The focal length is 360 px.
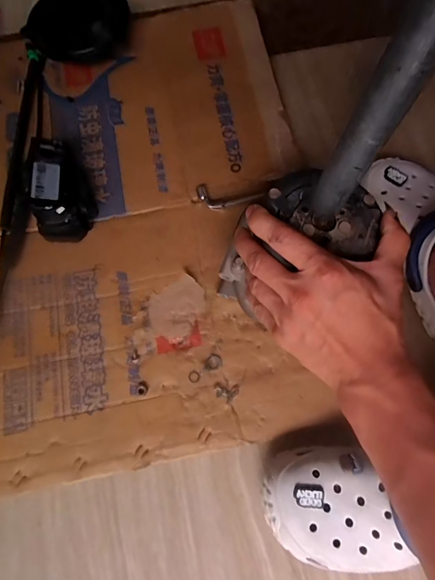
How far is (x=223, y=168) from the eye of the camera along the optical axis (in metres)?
0.528

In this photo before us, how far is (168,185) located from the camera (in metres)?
0.518

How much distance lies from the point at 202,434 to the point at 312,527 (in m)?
0.145

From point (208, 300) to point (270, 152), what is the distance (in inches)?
9.49

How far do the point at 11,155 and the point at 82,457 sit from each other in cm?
43.0

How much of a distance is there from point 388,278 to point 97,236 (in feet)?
1.257

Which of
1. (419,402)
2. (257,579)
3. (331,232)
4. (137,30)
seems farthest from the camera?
(137,30)

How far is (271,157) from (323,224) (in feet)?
0.891

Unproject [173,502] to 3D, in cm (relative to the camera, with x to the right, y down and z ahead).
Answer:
(-5.1, 24.8, 41.8)

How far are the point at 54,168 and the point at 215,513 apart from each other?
0.455 m

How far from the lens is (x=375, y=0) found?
63.6 centimetres

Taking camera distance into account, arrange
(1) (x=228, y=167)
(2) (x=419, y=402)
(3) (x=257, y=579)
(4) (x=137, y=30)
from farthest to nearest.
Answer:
(4) (x=137, y=30)
(1) (x=228, y=167)
(3) (x=257, y=579)
(2) (x=419, y=402)

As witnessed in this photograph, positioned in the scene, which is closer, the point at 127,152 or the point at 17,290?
the point at 17,290

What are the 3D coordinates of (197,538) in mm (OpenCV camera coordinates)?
(-22, 282, 407)

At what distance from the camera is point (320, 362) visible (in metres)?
0.269

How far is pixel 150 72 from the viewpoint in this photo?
0.577 metres

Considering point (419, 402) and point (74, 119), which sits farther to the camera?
point (74, 119)

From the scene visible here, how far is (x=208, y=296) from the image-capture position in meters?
0.478

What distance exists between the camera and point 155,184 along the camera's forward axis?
1.703ft

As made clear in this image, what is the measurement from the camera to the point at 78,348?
45.6 cm

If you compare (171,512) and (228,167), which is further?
(228,167)

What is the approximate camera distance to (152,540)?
407mm

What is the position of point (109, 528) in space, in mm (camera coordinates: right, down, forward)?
(-124, 273, 411)
